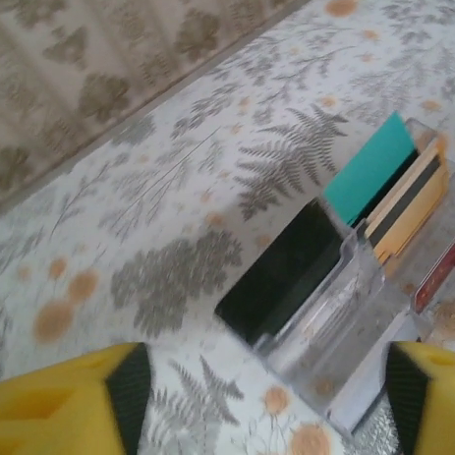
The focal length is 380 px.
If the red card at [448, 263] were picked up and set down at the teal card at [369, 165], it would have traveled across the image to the left.
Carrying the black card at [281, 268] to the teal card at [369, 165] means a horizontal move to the right in the frame.
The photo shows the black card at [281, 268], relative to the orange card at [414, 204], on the left.
